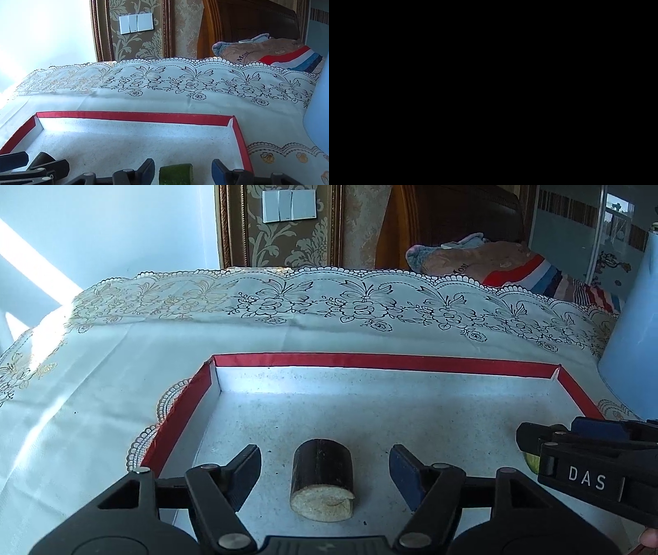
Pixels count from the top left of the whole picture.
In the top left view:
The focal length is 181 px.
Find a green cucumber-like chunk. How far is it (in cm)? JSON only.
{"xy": [177, 181], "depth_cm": 14.7}
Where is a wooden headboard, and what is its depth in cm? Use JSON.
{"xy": [244, 19], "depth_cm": 111.0}
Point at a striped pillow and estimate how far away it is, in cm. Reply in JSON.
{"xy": [284, 56], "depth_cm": 102.7}
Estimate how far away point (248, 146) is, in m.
0.220
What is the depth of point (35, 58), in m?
0.598
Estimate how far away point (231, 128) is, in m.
0.214
